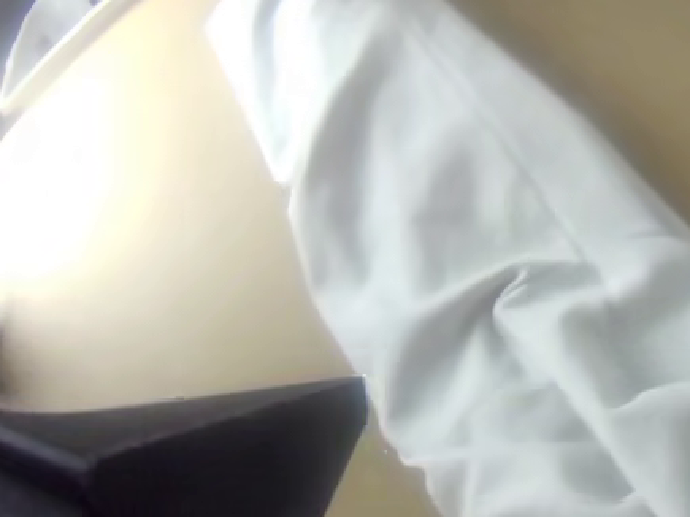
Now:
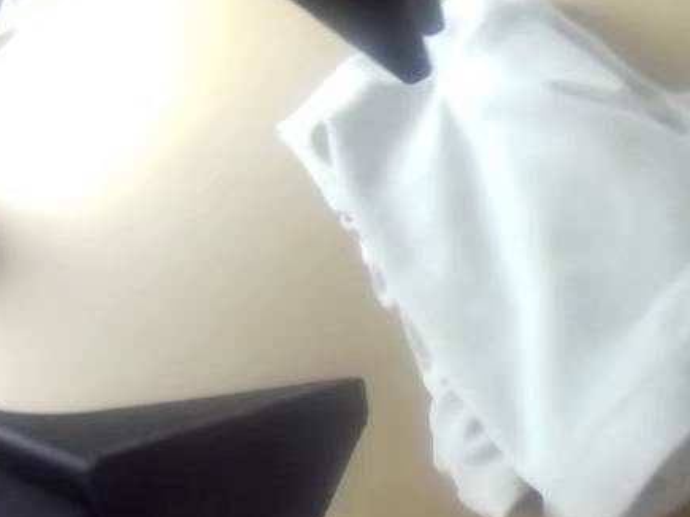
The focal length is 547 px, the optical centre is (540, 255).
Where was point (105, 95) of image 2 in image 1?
[120, 229]
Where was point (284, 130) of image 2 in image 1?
[328, 318]
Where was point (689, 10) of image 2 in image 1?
out of view
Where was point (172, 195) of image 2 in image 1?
[212, 376]
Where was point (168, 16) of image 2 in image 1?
[179, 131]
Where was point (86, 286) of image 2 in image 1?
hidden
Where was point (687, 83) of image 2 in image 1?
out of view
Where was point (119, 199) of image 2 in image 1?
[154, 367]
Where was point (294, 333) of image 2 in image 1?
out of view
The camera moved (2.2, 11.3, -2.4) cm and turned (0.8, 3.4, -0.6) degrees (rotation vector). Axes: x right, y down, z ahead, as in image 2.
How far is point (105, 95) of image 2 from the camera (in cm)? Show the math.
Same point in image 1: (120, 229)
Lens distortion: too large to triangulate
Depth by eye: about 32.9 cm
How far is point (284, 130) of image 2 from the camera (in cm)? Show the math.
Same point in image 1: (328, 318)
Lens distortion: too large to triangulate
Depth by eye: about 29.9 cm
